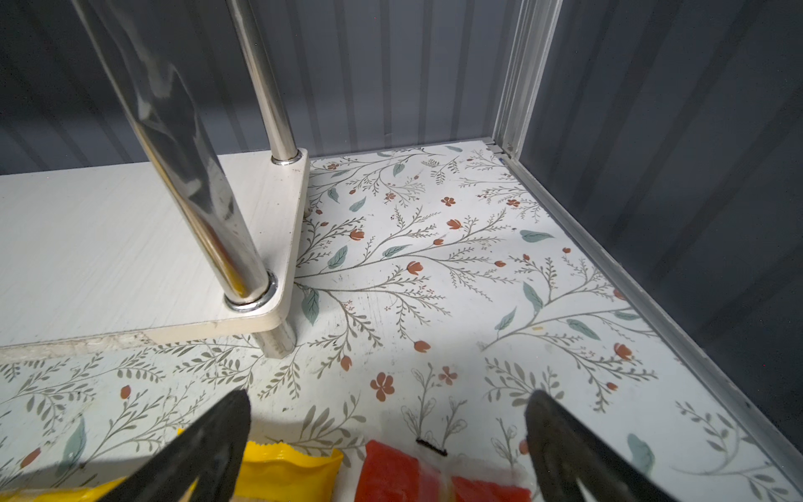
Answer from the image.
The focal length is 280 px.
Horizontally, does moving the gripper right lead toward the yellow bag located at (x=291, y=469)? No
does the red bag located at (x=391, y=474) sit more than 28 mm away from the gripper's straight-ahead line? Yes
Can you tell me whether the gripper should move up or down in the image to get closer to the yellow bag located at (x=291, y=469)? Down
